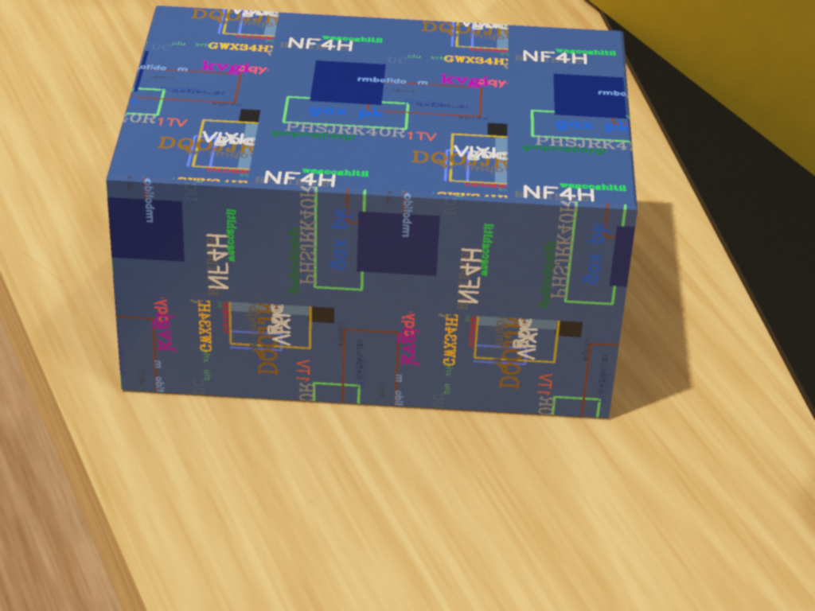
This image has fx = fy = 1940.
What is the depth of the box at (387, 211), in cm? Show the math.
Physical span ≈ 12.1 cm
Endpoints: (106, 196), (635, 225)
Apparent span = √((635 − 106)² + (225 − 196)²) = 530 px
Depth = focal length × physical span / apparent span = 1940 × 12.1 / 530 = 44.3 cm
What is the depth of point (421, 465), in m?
0.467
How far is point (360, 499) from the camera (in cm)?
45.7
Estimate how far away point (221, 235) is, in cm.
45.1
